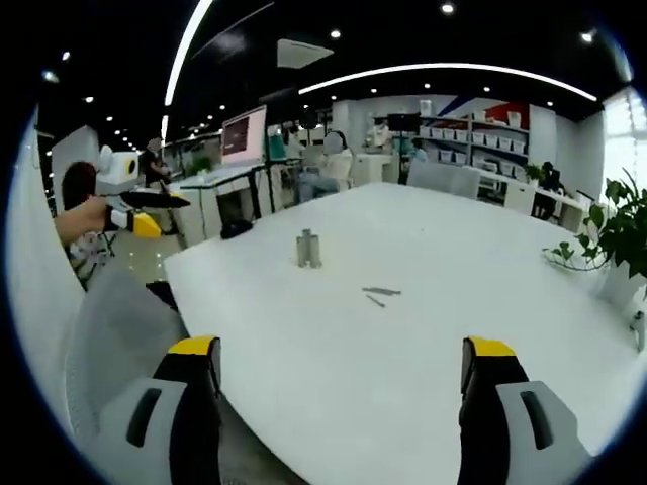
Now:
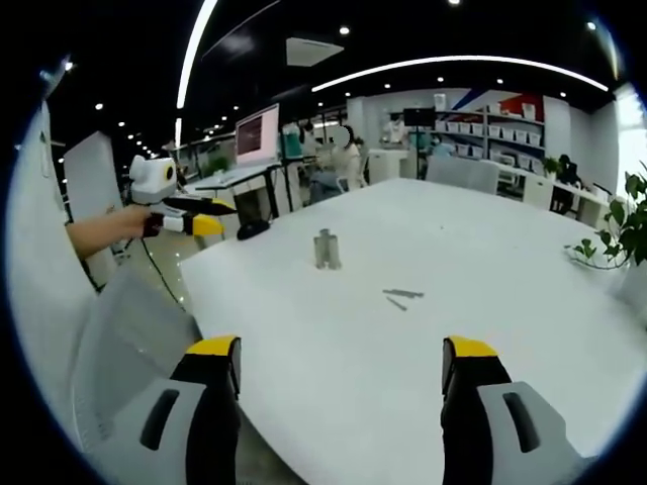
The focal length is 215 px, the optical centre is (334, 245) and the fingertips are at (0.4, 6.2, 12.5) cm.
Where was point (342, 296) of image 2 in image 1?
[323, 293]
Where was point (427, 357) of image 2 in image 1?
[409, 354]
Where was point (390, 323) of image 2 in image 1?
[370, 321]
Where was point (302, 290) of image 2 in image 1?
[284, 287]
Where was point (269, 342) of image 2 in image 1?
[251, 337]
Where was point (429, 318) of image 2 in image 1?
[408, 316]
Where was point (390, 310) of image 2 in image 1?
[370, 307]
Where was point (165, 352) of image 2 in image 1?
[151, 348]
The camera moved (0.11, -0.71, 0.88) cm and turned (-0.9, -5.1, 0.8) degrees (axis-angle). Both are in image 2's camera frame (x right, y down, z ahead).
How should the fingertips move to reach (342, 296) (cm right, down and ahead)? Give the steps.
Same point in image 1: (323, 293)
Lens distortion: small
Corrected for the turn = (323, 293) rotated by (0.9, 5.1, -0.8) degrees = (343, 289)
Disparity in y = 289 − 296 = -7 px, too small to triangulate
Estimated depth ≈ 34.3 cm
Right of the camera ≈ 1.2 cm
Down from the camera ≈ 8.3 cm
From the fingertips = (right, down, depth) − fingertips = (1.2, 8.3, 34.3) − (0.4, 6.2, 12.5) = (0.8, 2.1, 21.8) cm
Between the fingers? no
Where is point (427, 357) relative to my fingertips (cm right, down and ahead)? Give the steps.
Same point in image 1: (409, 354)
Lens distortion: too large to triangulate
Estimated depth ≈ 21.9 cm
Right of the camera ≈ 11.3 cm
Down from the camera ≈ 13.6 cm
From the fingertips = (right, down, depth) − fingertips = (11.3, 13.6, 21.9) − (0.4, 6.2, 12.5) = (10.9, 7.4, 9.4) cm
Between the fingers? no
